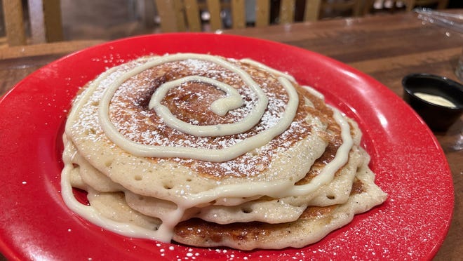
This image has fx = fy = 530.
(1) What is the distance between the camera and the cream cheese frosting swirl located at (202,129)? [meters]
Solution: Somewhere near 0.30 m.
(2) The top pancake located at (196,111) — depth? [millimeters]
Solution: Estimated at 316 mm.
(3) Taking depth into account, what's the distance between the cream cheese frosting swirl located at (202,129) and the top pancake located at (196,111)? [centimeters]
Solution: About 2 cm.
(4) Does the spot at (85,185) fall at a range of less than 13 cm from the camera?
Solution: No
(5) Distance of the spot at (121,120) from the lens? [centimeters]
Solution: 30 cm.
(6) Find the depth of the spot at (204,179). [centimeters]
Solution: That's 27 cm.
